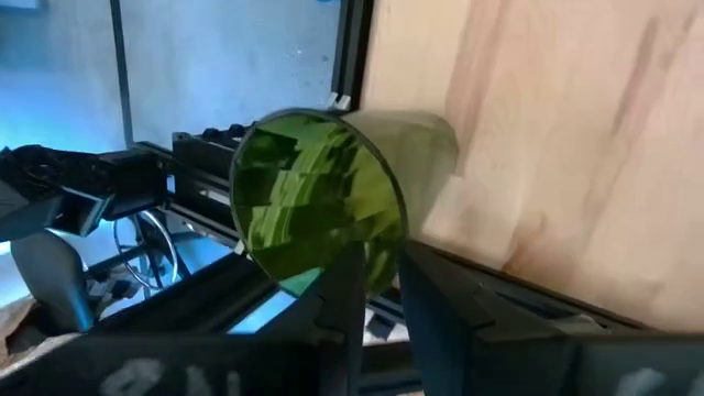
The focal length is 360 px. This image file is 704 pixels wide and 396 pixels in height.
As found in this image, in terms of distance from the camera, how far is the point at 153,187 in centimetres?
40.3

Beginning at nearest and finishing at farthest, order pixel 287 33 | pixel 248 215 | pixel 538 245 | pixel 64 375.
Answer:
pixel 64 375 → pixel 248 215 → pixel 538 245 → pixel 287 33

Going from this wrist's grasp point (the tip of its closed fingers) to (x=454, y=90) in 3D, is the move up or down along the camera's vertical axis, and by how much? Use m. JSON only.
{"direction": "up", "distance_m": 0.095}

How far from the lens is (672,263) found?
0.215 meters

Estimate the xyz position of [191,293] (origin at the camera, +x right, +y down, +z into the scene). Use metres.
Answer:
(-0.090, 0.053, 0.201)

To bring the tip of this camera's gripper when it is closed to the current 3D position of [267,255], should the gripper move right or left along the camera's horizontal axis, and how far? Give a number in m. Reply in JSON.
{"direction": "left", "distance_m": 0.049}

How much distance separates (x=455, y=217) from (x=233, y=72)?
128.3cm

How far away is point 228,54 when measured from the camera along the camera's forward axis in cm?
132.4

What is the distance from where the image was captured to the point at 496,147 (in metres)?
0.246

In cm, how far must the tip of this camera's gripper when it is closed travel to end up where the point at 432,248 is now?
19.1

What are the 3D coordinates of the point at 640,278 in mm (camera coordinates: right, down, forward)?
(185, 51, 225)

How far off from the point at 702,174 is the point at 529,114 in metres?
0.096

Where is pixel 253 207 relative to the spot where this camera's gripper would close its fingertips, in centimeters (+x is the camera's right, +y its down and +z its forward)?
(-5.7, -1.5, 5.9)

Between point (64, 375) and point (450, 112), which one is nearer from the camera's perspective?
point (64, 375)

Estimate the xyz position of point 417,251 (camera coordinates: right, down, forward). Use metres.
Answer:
(0.018, 0.014, 0.097)

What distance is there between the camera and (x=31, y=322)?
1515mm

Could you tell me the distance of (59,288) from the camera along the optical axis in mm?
1481

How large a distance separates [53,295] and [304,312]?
196.7 centimetres

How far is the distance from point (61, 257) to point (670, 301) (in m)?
1.835

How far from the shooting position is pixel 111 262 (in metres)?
1.783

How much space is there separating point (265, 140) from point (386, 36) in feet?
0.495

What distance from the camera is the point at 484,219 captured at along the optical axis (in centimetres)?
26.4

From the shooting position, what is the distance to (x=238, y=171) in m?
0.158

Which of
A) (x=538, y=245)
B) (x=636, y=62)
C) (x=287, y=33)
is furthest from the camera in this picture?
(x=287, y=33)

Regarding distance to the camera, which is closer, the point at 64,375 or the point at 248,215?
the point at 64,375

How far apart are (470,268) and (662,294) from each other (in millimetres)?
116

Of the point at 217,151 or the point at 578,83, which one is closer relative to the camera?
the point at 578,83
